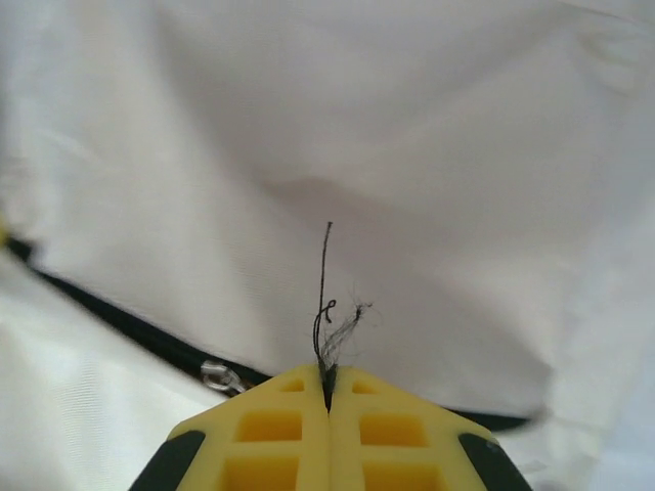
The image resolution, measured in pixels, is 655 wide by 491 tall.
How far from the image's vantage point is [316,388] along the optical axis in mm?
80

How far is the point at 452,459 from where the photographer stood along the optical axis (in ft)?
0.188

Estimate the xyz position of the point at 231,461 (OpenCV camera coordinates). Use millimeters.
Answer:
(-14, 32, 58)

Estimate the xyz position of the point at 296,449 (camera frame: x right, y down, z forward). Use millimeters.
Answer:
(-4, 31, 60)

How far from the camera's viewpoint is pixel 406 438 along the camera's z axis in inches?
2.85

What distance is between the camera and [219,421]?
6.7 cm

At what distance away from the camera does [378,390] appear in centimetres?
7.9

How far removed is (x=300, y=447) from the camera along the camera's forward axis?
61 millimetres

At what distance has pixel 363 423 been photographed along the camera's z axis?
0.231ft

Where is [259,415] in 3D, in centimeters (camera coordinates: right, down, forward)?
(-1.2, 3.1, 7.1)

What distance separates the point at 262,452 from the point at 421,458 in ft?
0.077

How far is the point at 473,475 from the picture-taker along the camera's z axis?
0.176 feet

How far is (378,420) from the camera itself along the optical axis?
0.234 ft
